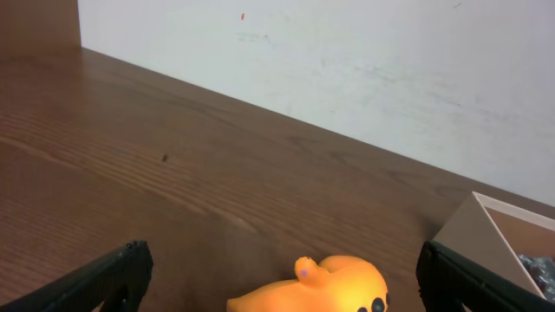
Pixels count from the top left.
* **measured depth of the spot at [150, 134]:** 0.424 meters
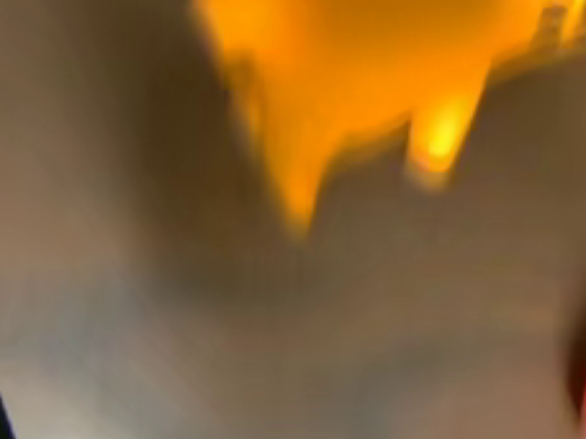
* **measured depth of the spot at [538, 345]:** 0.277 meters
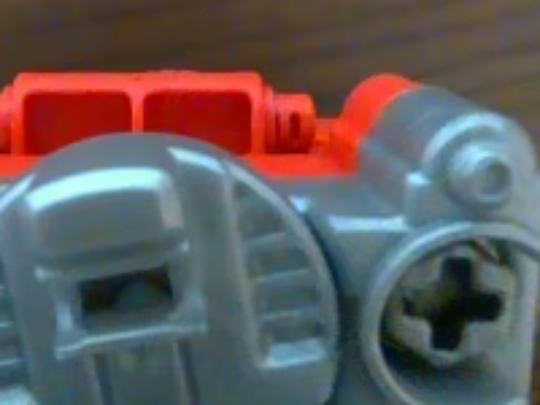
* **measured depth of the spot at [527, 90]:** 0.115 meters
